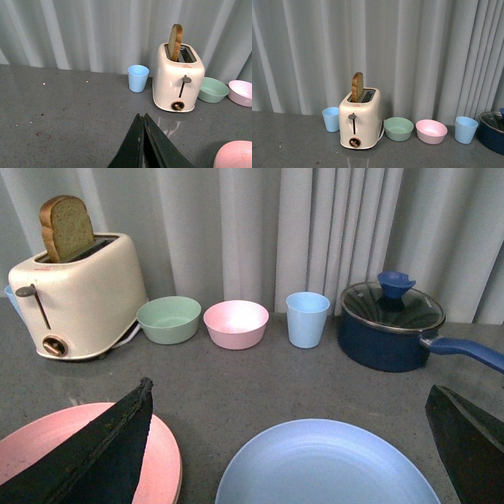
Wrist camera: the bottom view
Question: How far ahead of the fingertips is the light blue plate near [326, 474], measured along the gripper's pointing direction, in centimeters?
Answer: 16.0 centimeters

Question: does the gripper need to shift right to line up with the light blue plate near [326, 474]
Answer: yes

